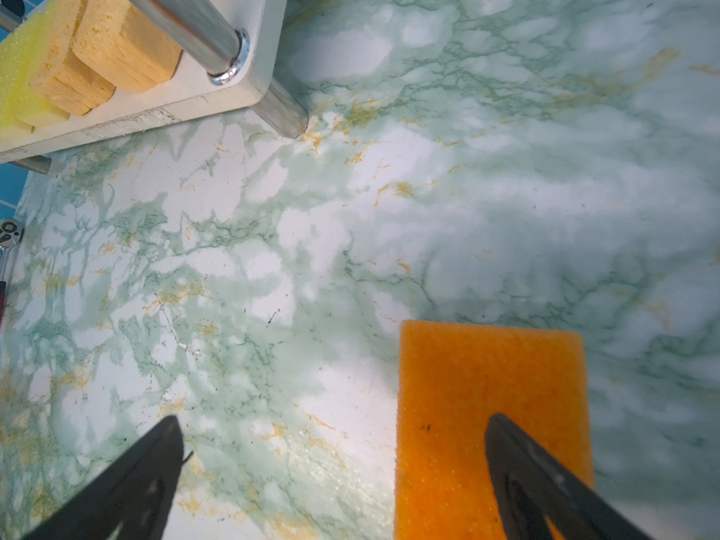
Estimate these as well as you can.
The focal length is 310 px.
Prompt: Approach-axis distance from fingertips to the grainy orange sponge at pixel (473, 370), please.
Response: The grainy orange sponge at pixel (473, 370): 3 centimeters.

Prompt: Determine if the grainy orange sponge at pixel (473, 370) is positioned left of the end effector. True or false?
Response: False

